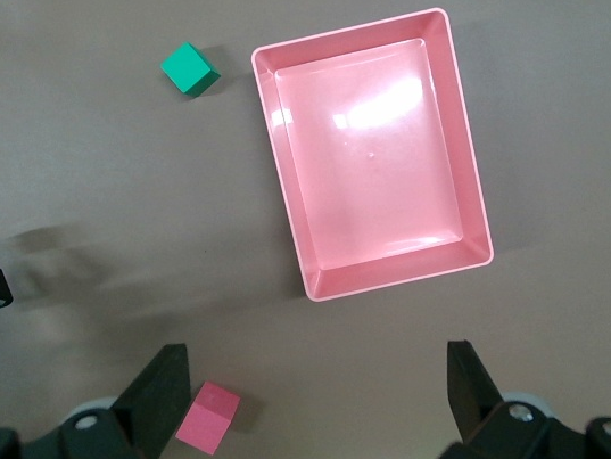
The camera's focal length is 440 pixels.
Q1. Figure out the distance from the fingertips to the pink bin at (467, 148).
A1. The pink bin is 42.7 cm away.

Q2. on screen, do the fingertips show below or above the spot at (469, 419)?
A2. The fingertips appear above the spot at (469, 419) in the 2D image.

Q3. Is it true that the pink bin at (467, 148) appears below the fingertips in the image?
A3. No.

